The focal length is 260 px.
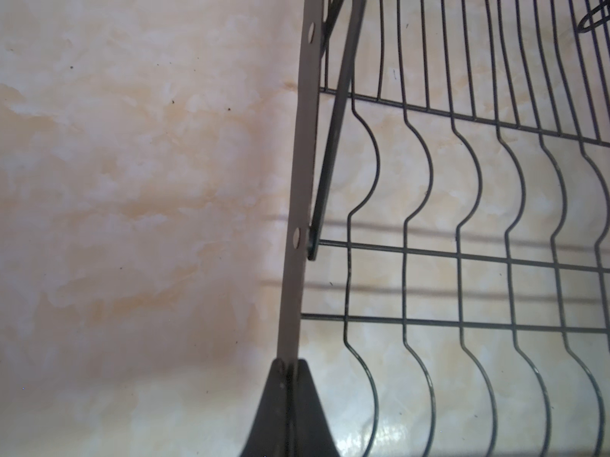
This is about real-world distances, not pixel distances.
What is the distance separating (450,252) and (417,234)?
2.5 centimetres

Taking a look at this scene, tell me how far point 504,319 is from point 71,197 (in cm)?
27.6

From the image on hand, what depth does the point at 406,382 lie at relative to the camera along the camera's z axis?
0.518ft

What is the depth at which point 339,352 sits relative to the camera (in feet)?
0.504

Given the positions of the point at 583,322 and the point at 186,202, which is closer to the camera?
the point at 186,202

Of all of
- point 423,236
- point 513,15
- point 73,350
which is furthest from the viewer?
point 513,15

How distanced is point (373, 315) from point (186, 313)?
111mm

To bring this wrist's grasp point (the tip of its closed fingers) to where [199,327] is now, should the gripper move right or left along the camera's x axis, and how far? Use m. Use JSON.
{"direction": "left", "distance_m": 0.053}

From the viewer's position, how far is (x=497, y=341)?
173 mm

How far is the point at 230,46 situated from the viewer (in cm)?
17.9

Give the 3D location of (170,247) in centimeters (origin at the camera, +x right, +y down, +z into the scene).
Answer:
(-8.0, 1.1, 14.6)

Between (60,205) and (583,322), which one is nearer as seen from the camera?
(60,205)

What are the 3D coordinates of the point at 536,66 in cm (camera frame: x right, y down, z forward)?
(18.9, -12.4, 22.4)

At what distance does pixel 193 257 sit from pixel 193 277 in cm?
1.1

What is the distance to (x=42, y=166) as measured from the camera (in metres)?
0.137

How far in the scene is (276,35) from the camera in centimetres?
18.9

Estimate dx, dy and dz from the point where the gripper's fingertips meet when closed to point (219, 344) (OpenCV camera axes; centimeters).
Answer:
(-4.2, 1.1, 5.0)

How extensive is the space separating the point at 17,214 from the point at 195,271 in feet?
0.330

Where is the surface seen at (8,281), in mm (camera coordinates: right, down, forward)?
(-157, 26, 124)

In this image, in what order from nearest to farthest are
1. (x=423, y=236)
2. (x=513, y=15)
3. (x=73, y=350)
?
(x=73, y=350), (x=423, y=236), (x=513, y=15)

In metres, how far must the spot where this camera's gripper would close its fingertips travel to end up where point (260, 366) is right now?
0.060

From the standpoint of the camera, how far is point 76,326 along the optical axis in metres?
0.128

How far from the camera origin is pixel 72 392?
123mm

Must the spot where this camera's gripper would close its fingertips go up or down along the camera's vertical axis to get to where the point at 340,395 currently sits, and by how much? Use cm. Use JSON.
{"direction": "down", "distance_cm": 4.0}

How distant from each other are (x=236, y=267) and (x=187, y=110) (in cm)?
10.2

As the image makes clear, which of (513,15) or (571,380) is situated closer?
(571,380)

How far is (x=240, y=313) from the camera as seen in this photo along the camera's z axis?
0.149 metres
